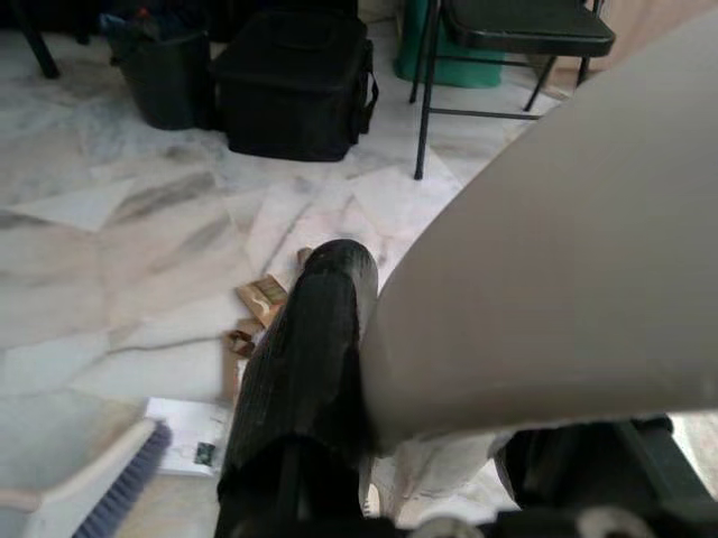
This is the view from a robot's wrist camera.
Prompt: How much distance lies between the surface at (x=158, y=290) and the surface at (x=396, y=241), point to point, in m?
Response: 0.535 m

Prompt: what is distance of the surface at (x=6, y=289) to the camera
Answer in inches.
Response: 36.6 in

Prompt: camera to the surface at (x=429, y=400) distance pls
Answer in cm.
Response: 7.4 cm

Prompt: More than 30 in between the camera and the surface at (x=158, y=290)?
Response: Yes

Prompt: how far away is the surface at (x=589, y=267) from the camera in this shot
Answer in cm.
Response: 6.1 cm

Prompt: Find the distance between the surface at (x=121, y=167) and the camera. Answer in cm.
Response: 118.4 cm

